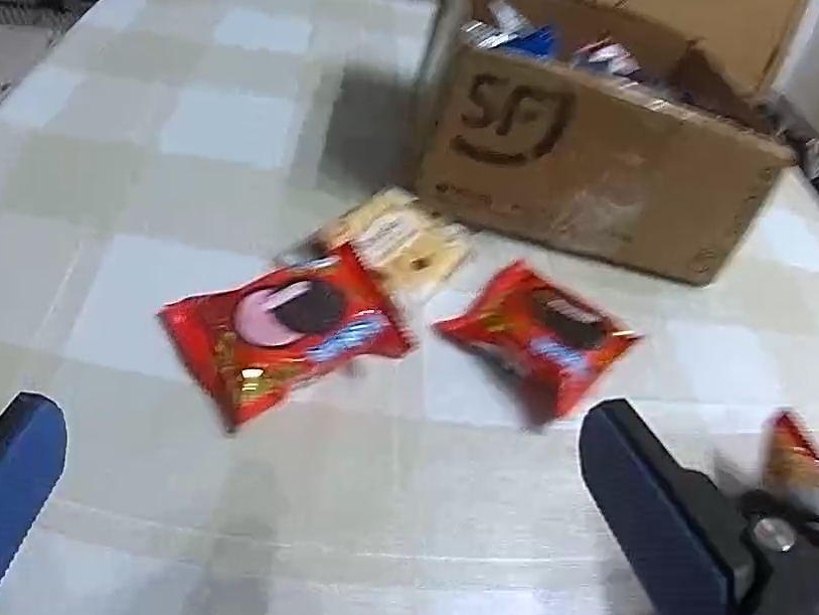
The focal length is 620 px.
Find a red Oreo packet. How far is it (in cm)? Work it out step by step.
Pixel: (280, 332)
Opposite edges: (190, 371), (382, 289)
Apparent size = sqrt((382 - 190)**2 + (371 - 289)**2) = 209 px
Real size ~ 9.3 cm
Depth = focal length * real size / apparent size = 620 * 9.3 / 209 = 27.6 cm
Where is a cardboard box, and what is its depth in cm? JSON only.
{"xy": [553, 154], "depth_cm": 30.7}
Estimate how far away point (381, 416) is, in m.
0.254
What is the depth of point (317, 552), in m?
0.204
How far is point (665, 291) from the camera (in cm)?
34.2
